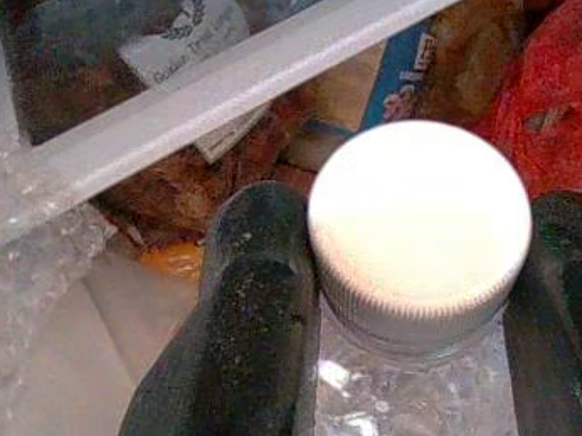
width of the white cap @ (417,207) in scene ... 28 millimeters
